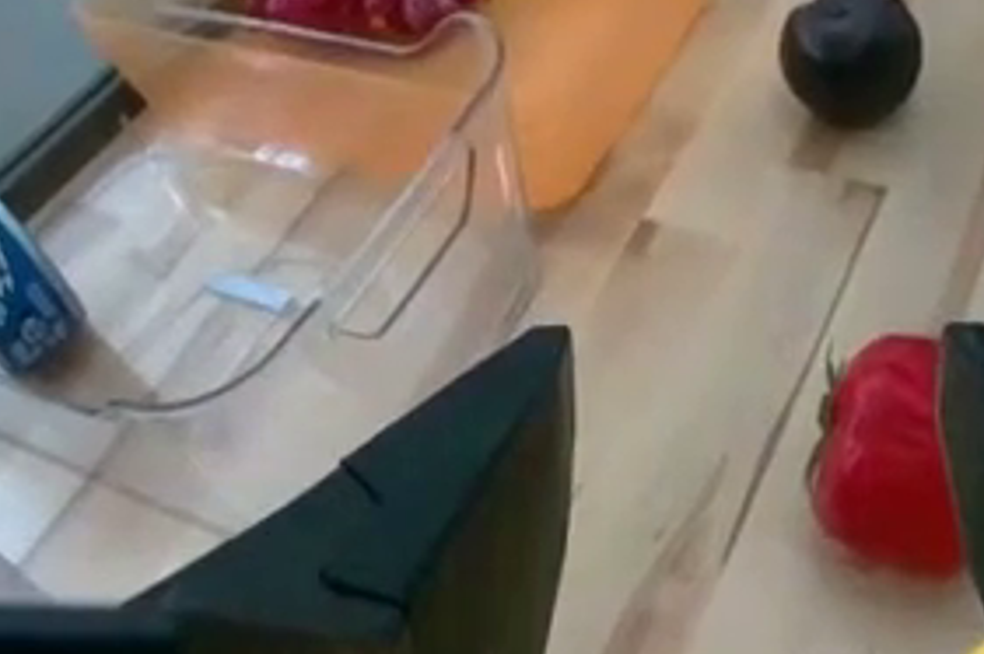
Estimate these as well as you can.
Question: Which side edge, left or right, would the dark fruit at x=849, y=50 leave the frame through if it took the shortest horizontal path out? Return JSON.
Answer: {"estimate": "right"}

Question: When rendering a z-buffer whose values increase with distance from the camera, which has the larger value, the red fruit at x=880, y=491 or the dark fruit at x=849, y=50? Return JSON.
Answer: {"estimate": "the dark fruit"}

